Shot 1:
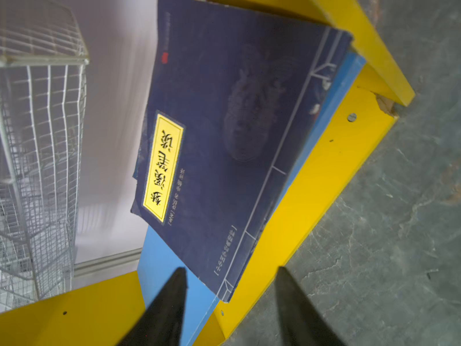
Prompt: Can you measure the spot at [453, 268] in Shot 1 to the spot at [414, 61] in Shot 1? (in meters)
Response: ~0.182m.

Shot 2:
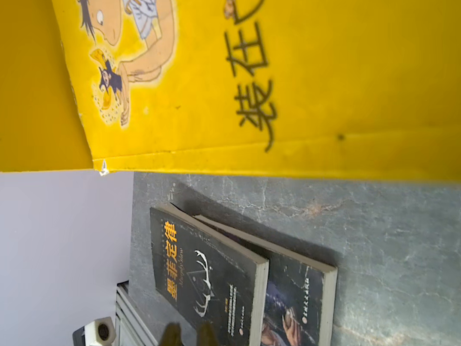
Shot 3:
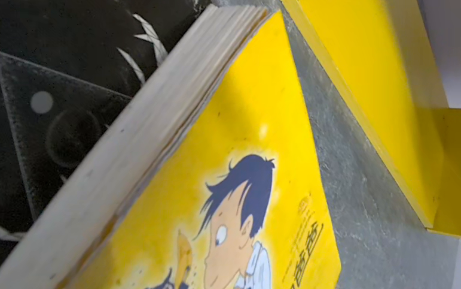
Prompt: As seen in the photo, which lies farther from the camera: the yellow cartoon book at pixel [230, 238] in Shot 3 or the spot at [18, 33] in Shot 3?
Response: The yellow cartoon book at pixel [230, 238] in Shot 3.

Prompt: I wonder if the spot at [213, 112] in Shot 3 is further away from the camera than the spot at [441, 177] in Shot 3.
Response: No.

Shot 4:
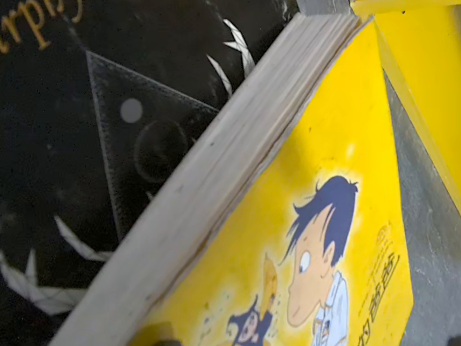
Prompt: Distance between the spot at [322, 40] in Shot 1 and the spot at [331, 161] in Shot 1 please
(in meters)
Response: ~0.172m.

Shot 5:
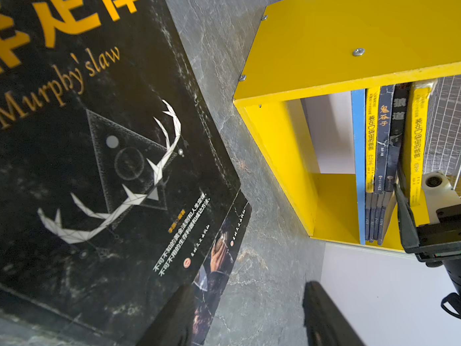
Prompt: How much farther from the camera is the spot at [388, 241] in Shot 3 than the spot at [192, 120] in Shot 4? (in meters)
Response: 0.342m.

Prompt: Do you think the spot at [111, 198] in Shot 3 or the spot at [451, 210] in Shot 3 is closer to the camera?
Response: The spot at [111, 198] in Shot 3.

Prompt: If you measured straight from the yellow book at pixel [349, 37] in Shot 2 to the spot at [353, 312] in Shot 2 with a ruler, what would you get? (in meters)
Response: ~0.262m.

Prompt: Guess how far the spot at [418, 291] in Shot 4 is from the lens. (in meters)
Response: ~0.375m.

